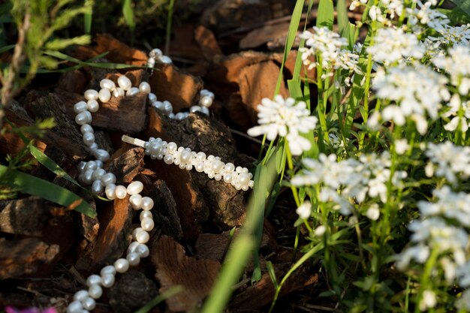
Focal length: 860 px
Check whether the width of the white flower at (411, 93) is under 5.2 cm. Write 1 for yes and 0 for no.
1
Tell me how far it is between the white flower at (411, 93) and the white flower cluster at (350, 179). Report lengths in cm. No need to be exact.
As the crow flies, the white flower at (411, 93) to the white flower cluster at (350, 179) is 5 cm.
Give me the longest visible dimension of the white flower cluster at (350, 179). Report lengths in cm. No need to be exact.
A ruler laid along the white flower cluster at (350, 179) would read about 6 cm.
